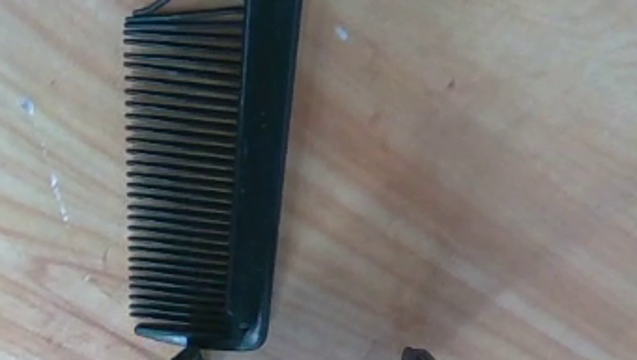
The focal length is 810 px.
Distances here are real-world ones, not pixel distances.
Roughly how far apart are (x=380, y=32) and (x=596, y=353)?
3.07 inches

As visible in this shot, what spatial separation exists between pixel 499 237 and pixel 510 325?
0.066ft

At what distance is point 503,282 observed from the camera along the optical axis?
0.144 metres

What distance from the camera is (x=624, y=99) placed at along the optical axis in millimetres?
128

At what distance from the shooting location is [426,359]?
13.6 cm

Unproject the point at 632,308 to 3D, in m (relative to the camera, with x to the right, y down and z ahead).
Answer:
(0.059, 0.024, 0.148)

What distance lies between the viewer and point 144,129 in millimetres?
127

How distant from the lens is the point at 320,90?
12.6 cm

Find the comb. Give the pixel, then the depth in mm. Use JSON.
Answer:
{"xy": [232, 101], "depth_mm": 122}

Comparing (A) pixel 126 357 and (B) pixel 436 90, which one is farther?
(A) pixel 126 357

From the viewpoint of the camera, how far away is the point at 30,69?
122 millimetres

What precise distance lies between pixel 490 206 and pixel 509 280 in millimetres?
17

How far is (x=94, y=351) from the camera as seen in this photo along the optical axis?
0.148 meters

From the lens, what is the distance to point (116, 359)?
0.149m

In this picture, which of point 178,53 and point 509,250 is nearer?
point 178,53

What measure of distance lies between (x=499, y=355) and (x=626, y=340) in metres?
0.025

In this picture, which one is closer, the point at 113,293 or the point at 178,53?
the point at 178,53

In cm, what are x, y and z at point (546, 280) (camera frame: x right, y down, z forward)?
(4.2, 1.8, 14.4)
